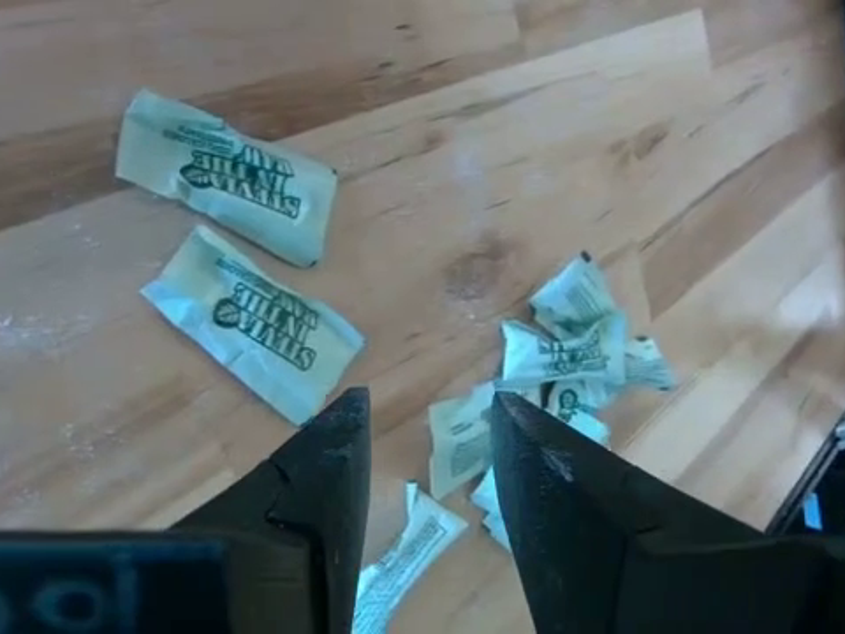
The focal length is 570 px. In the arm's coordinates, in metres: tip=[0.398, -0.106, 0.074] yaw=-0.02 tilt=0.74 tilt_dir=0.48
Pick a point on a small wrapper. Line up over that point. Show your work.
Small wrapper: at (270, 333)
Spot straight below the gripper: (275, 386)
Gap right in the image ≈ -0.003 m
Gap up in the image ≈ 0.015 m
Image right, in the arm's axes = (cos(yaw), sin(yaw)) = (cos(-0.02), sin(-0.02)) = (1.000, -0.020)
Image up, in the arm's axes = (-sin(yaw), cos(yaw)) = (0.020, 1.000)
Move = gap right × image right + gap up × image up = -0.003 × (1.000, -0.020) + 0.015 × (0.020, 1.000) = (-0.003, 0.015) m
New position = tip + move = (0.398, -0.106) + (-0.003, 0.015) = (0.395, -0.091) m
Length of the move = √((-0.003)² + 0.015²) = 0.015 m
Already lined up (within 0.02 m)? 0.015 < 0.02, so yes
